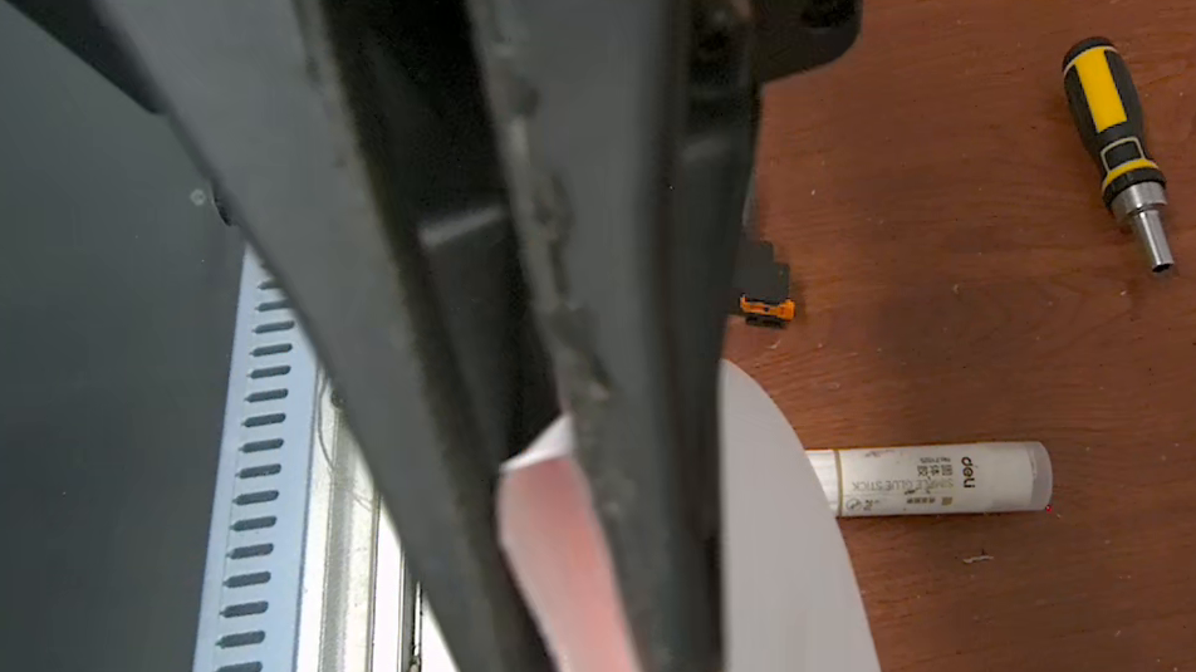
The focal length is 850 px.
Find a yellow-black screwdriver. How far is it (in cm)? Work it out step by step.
Pixel: (1101, 92)
Opposite edges: (1084, 40), (1158, 273)
Size in the image = √((1158 − 1084)² + (273 − 40)²) = 244 px
True size ≈ 11.5 cm
Distance from the camera = focal length × true size / size in the image = 850 × 11.5 / 244 = 40.1 cm
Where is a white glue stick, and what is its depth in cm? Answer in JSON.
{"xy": [916, 479], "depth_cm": 32.8}
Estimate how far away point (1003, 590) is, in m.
0.33
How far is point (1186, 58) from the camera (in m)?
0.44
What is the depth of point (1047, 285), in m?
0.39
